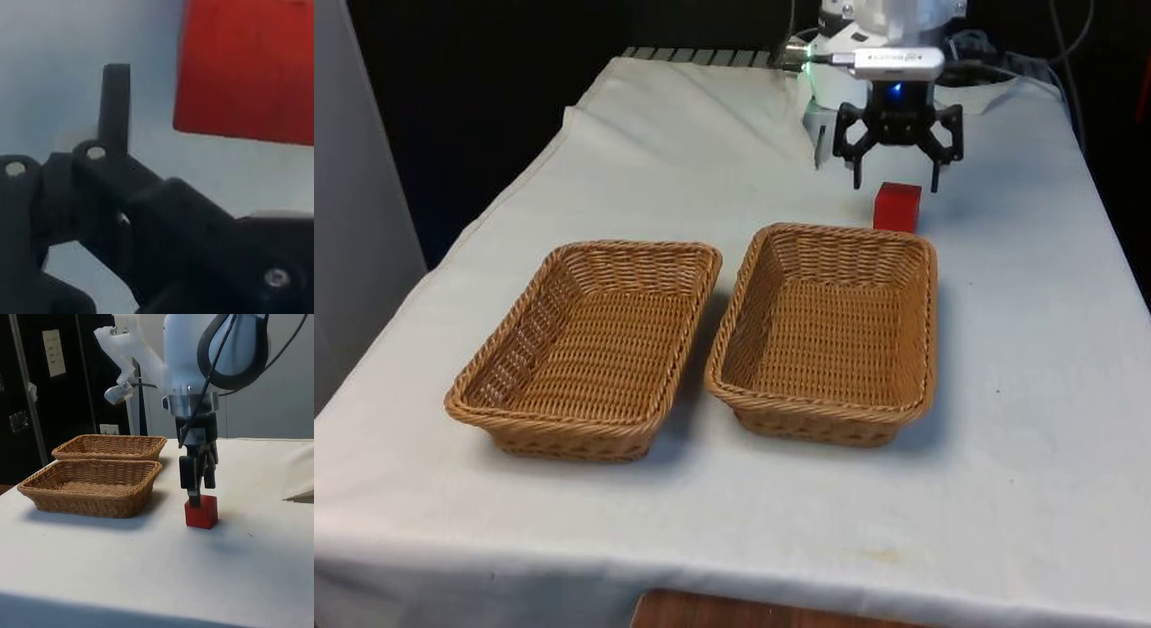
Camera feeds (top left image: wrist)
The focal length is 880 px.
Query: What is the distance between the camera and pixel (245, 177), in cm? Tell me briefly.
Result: The camera is separated from pixel (245, 177) by 34.2 centimeters.
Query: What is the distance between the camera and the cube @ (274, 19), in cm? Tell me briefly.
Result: The camera is separated from the cube @ (274, 19) by 23.7 centimeters.
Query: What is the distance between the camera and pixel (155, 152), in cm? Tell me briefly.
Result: The camera is separated from pixel (155, 152) by 33.6 centimeters.
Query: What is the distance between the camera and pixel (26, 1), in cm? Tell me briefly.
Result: The camera is separated from pixel (26, 1) by 29.6 centimeters.
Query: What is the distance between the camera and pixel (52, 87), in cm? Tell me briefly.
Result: The camera is separated from pixel (52, 87) by 31.8 centimeters.
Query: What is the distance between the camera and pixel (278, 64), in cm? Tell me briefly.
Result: The camera is separated from pixel (278, 64) by 24.6 centimeters.
